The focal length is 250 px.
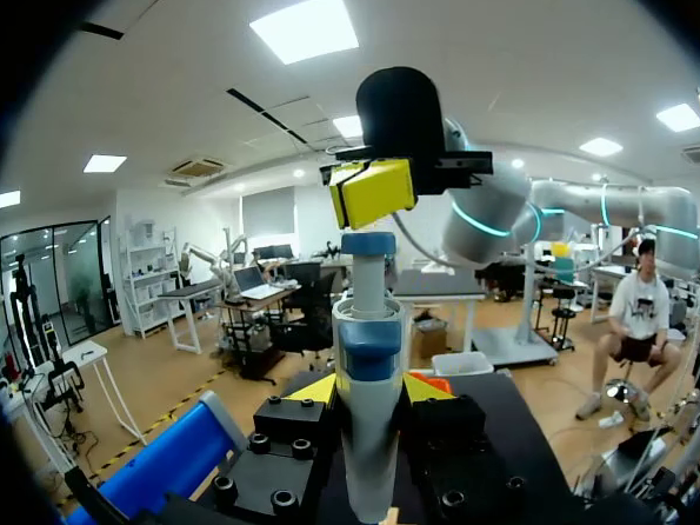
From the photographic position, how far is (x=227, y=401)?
5.365ft

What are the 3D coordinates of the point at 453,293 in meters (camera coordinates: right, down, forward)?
(0.747, 0.219, 1.692)

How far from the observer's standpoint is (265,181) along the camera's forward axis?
187.57 inches

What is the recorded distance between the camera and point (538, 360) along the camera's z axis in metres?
1.73

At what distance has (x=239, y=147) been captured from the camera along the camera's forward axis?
307.3 centimetres

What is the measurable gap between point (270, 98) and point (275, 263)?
3894 mm

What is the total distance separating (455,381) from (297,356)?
84.82 inches

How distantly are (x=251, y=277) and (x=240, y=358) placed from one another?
2.607 ft

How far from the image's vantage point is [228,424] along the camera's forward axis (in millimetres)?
231

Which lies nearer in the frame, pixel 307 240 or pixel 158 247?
pixel 158 247

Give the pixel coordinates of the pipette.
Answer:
(366,376)

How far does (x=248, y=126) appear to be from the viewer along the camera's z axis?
2.48 metres

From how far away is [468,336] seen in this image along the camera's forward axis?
68.89 inches

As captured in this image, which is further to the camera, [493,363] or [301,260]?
[301,260]

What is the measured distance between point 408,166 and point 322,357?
2541 millimetres

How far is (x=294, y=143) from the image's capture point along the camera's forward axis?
10.865 ft

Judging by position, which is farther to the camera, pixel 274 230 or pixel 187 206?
pixel 274 230

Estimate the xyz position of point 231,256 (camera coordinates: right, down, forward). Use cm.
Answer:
(-150.6, -10.4, 292.2)
